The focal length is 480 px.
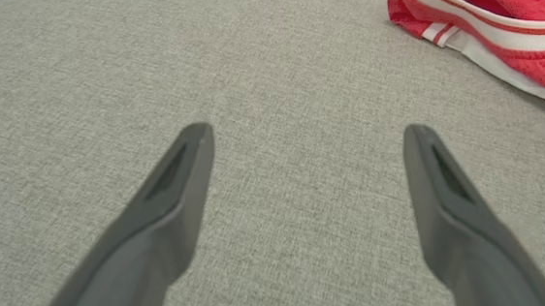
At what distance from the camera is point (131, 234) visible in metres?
0.077

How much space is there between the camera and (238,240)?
0.646 feet

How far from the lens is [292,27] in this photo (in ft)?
1.013

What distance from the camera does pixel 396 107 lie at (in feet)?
0.855

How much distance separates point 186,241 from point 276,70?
0.200 m

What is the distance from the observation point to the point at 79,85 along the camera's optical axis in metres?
0.252

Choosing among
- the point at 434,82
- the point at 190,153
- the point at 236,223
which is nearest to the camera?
the point at 190,153

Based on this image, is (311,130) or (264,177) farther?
(311,130)

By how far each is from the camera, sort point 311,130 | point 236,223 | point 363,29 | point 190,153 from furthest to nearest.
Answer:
point 363,29 > point 311,130 > point 236,223 > point 190,153

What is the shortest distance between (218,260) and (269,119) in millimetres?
82

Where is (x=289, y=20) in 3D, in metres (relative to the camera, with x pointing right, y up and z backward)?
(0.012, 0.091, -0.316)

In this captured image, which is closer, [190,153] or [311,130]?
[190,153]

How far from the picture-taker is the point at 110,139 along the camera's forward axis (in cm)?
22.7

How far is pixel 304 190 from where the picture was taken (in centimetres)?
21.6

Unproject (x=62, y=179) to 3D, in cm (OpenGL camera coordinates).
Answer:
(-9.1, -1.1, -21.0)

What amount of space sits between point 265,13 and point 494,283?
28.0 centimetres

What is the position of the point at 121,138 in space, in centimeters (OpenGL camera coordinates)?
(-7.2, 0.7, -22.8)

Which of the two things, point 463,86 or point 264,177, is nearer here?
point 264,177

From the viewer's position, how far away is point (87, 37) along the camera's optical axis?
0.940ft

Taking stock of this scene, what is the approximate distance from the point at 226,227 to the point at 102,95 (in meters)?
0.105

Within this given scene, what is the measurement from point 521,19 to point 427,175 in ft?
0.740

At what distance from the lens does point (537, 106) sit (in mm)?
274

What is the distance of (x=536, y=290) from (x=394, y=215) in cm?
14.4
